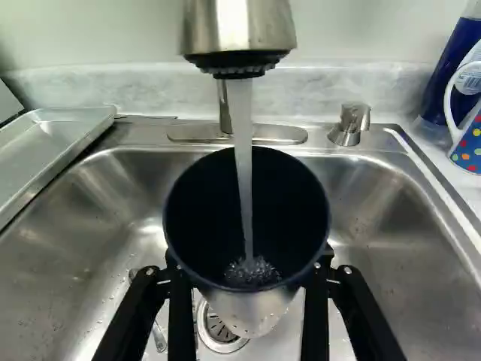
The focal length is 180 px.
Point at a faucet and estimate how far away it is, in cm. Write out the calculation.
Position in the image: (344, 134)
Edge pixels: (340, 118), (364, 130)
Size in the image = sqrt((364 - 340)^2 + (130 - 118)^2) = 27 px
Real size: about 4.2 cm
Depth = focal length * real size / size in the image = 180 * 4.2 / 27 = 28.0 cm
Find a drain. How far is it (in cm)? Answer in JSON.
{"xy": [216, 336], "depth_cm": 30.2}
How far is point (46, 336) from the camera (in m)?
0.255
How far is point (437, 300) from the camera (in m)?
0.201
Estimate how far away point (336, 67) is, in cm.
31.5
